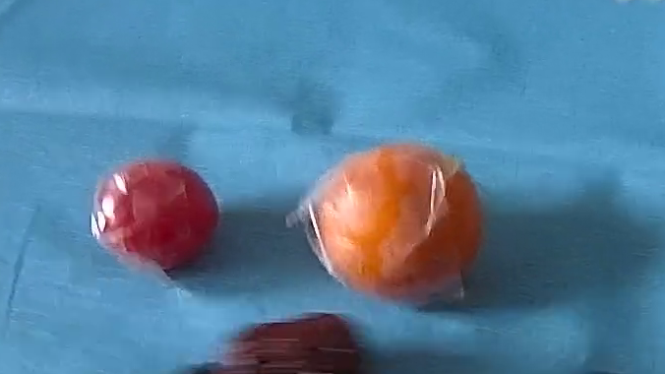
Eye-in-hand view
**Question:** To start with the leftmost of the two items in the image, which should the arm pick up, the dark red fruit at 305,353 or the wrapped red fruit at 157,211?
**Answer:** The wrapped red fruit

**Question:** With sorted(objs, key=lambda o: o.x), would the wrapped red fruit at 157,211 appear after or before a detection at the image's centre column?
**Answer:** Before

